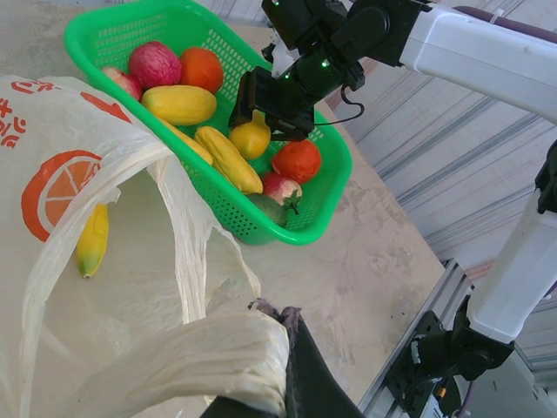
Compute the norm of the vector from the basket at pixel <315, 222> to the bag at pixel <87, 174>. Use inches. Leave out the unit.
11.3
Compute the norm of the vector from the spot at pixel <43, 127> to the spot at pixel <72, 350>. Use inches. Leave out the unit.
7.8
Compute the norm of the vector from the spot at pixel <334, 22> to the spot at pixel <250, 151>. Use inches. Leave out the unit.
7.9
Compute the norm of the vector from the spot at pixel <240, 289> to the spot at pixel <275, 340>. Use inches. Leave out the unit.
14.1
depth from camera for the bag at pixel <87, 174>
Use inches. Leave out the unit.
7.6
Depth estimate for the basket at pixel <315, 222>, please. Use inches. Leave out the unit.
16.9
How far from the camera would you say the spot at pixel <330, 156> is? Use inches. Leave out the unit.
22.0
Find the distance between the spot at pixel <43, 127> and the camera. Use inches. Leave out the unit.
8.1
